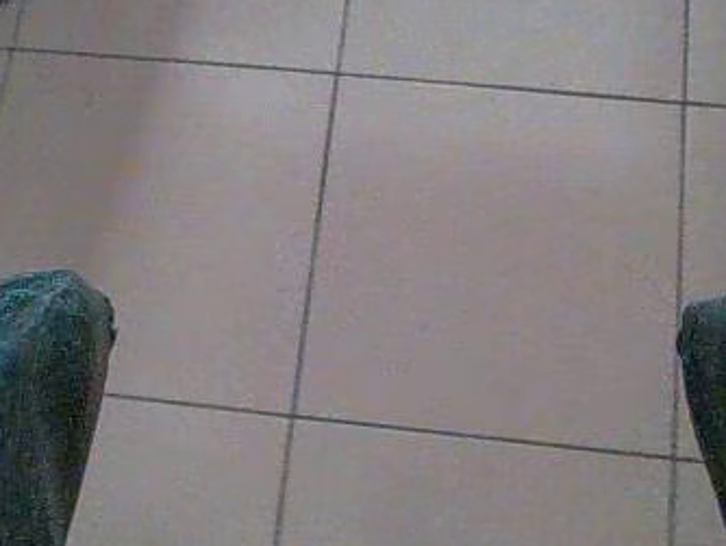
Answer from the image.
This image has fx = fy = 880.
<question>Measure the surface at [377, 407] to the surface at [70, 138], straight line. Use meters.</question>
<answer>The distance is about 0.362 m.</answer>
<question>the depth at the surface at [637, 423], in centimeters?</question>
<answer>It's roughly 69.5 cm from the lens.</answer>
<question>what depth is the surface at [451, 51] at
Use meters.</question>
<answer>Depth: 0.784 m.</answer>
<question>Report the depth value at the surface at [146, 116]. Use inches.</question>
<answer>About 30.8 in from the camera.</answer>
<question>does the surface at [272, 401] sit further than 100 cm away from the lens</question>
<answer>no</answer>
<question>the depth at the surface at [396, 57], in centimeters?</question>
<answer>Around 78.5 cm.</answer>
